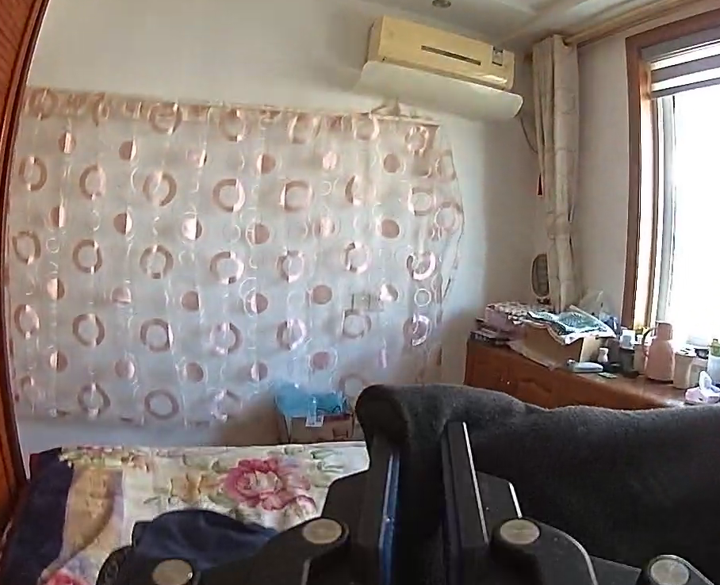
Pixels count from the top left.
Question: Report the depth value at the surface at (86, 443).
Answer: It's about 1928 mm away.

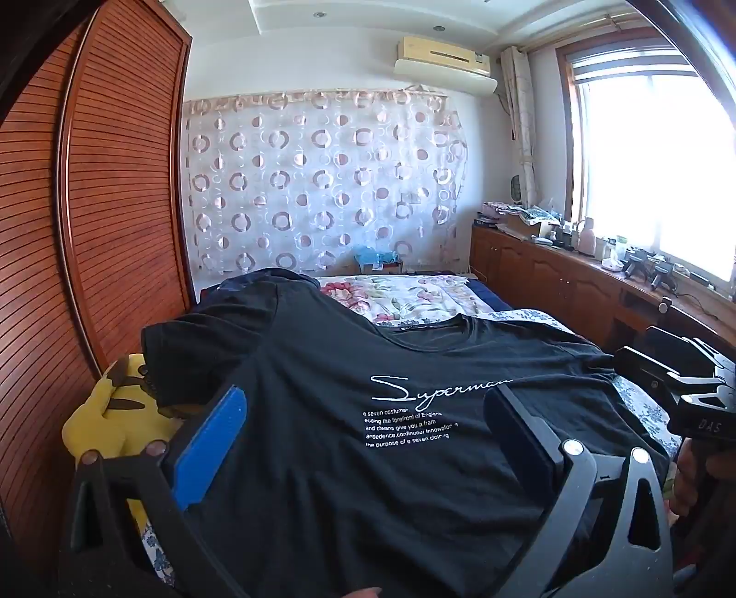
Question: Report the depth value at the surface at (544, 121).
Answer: It's about 1534 mm away.

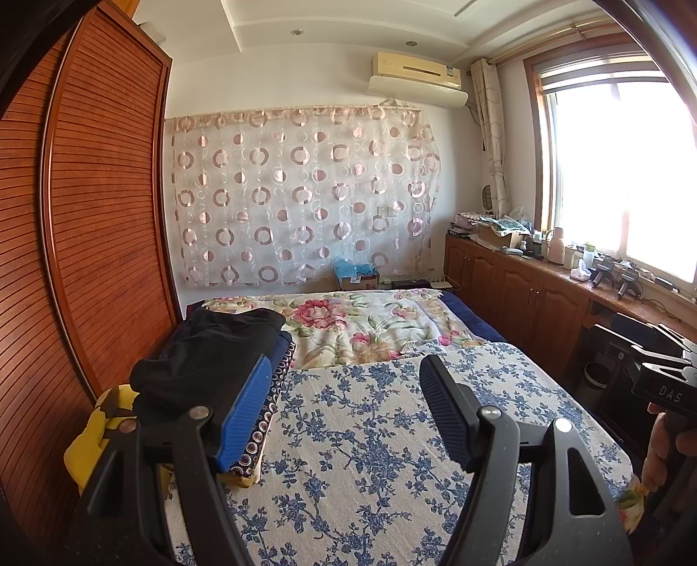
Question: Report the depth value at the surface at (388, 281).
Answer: It's about 2225 mm away.

